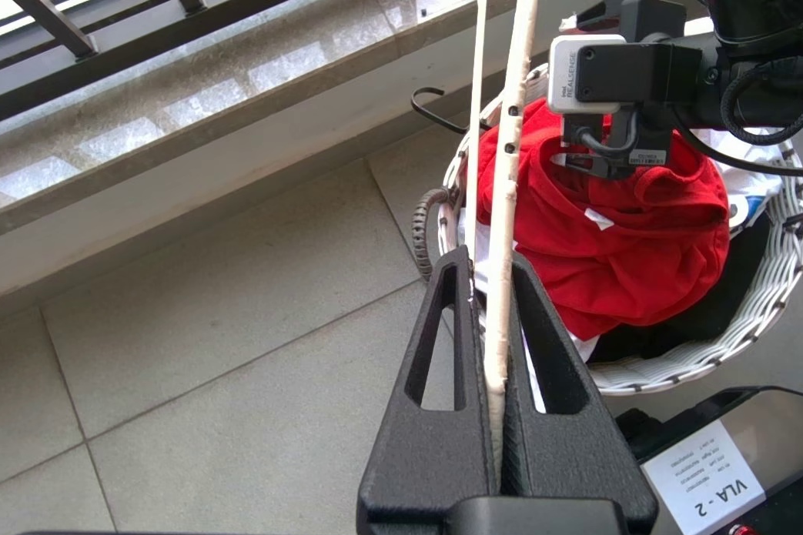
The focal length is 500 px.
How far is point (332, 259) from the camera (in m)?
0.869
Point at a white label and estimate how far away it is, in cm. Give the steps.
Pixel: (704, 477)
Endpoints: (680, 442), (729, 522)
Size in pixels = √((729 − 680)² + (522 − 442)²) = 94 px
Real size ≈ 9.7 cm
Depth = focal length × real size / size in pixels = 500 × 9.7 / 94 = 51.6 cm
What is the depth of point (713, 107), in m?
0.318
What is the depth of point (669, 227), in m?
0.444
